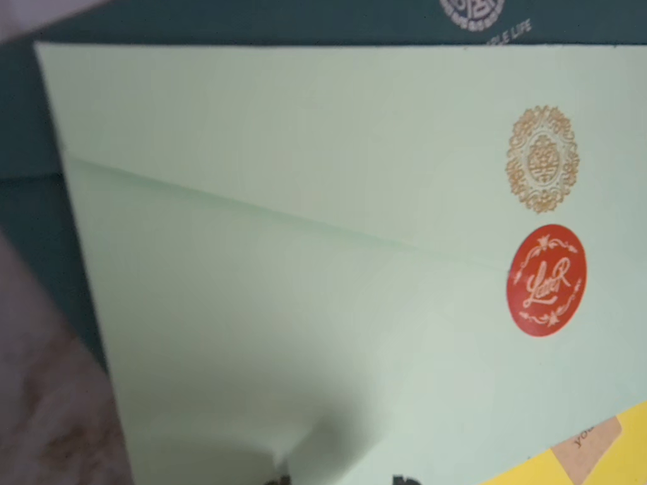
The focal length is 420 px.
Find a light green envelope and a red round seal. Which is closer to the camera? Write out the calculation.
Light green envelope: pixel (304, 221), depth ~ 9.0 cm
Red round seal: pixel (548, 274), depth ~ 12.2 cm
Comparison: 9.0 < 12.2
Closer to the camera: light green envelope
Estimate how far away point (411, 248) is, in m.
0.102
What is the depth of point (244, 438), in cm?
9.2
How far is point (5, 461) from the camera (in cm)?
8.1
